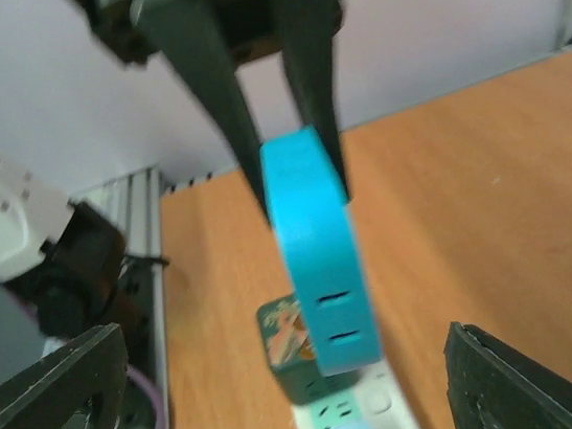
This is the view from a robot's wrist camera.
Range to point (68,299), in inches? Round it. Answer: 12in
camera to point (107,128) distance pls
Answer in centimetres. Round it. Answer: 60cm
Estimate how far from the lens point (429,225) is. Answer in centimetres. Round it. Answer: 44cm
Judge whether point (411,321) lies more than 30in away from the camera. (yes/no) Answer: no
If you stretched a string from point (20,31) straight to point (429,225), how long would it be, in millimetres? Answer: 536mm
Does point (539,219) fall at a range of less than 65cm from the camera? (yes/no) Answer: yes
